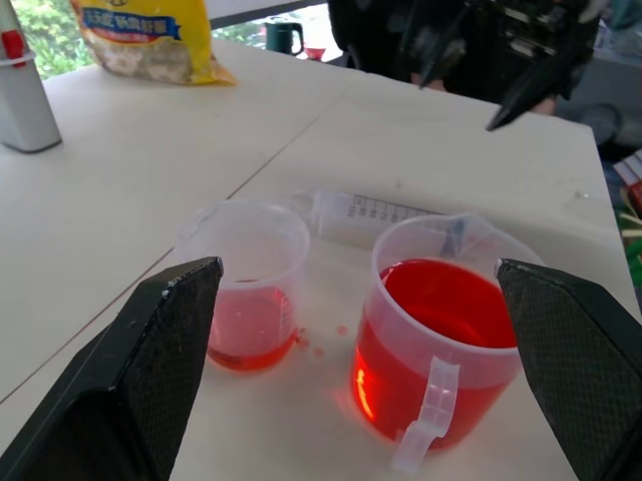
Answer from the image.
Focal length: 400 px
Depth estimate for the surface at (x=575, y=434), please. (Unit: cm) Answer in JSON.
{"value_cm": 7.0}
what is distance of the surface at (x=336, y=407) to the camera
(Unit: cm) Answer in JSON.
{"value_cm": 24.4}
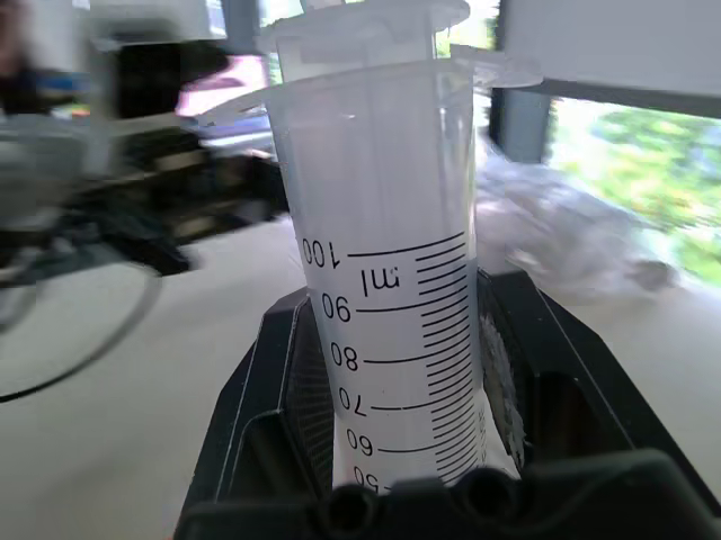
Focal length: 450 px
Depth estimate for the surface at (x=379, y=277), please. (Unit: cm) Answer in JSON.
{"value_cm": 7.6}
what is distance of the surface at (x=350, y=369) to the camera
(Unit: cm) Answer in JSON.
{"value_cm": 8.5}
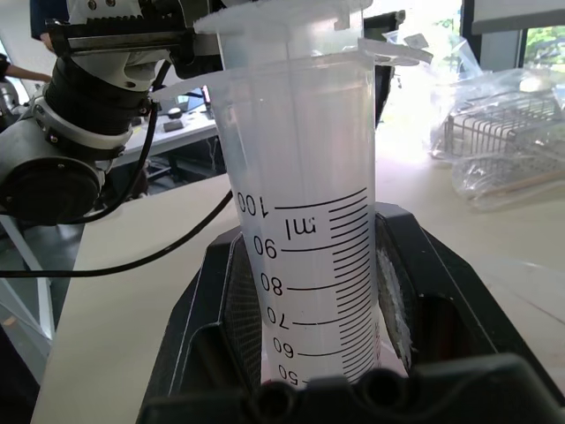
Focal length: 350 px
Depth estimate for the surface at (x=501, y=185), please. (Unit: cm) Answer in JSON.
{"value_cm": 41.8}
what is distance of the surface at (x=146, y=108) to the camera
(Unit: cm) Answer in JSON.
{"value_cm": 24.6}
